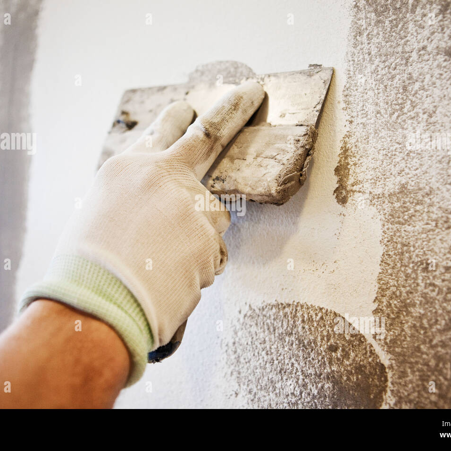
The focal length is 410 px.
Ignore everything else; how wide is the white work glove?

11.4 cm

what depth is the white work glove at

29.7 cm

